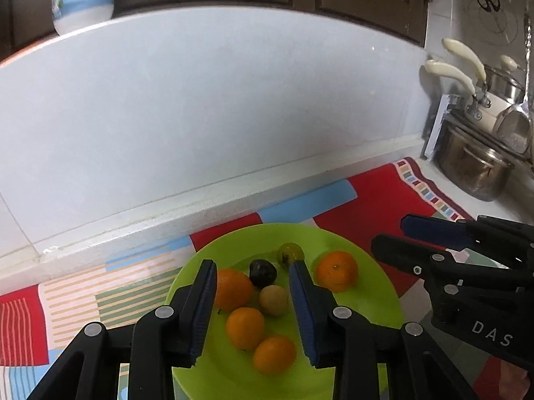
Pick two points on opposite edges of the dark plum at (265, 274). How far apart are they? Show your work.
True span ≈ 2.6 cm
Edge pixels: (249, 274), (276, 274)
Span in the image = 276 - 249 = 27 px
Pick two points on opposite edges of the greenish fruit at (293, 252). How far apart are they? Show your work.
True span ≈ 2.5 cm
Edge pixels: (279, 259), (302, 248)
Span in the image = √((302 - 279)² + (259 - 248)²) = 25 px
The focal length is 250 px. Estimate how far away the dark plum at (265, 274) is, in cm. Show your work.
Distance from the camera = focal length · true span / span in the image = 250 · 2.6 / 27 = 24.1 cm
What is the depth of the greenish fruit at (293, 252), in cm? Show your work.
Distance from the camera = focal length · true span / span in the image = 250 · 2.5 / 25 = 25.0 cm
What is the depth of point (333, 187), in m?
0.342
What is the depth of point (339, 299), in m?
0.218
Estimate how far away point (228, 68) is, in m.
0.200
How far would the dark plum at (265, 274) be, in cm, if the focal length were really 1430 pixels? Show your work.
Distance from the camera = focal length · true span / span in the image = 1430 · 2.6 / 27 = 137.7 cm
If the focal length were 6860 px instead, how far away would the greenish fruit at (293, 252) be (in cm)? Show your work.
Distance from the camera = focal length · true span / span in the image = 6860 · 2.5 / 25 = 686.0 cm
